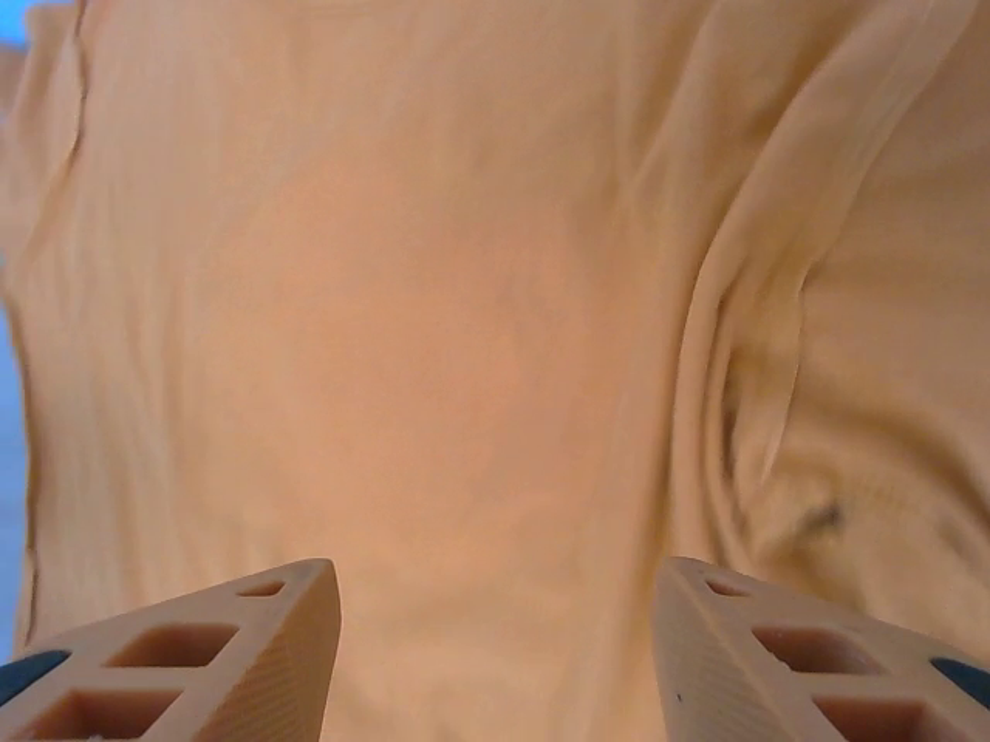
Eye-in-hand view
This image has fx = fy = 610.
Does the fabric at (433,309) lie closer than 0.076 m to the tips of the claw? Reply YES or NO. NO.
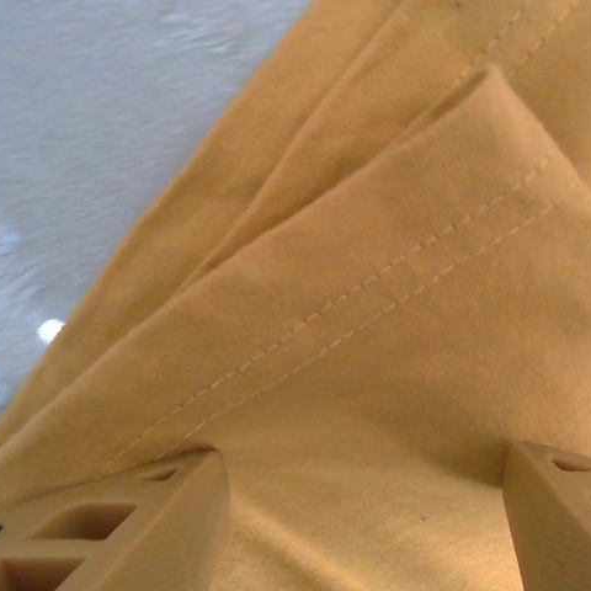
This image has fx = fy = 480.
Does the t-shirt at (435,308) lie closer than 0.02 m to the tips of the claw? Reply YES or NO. NO.
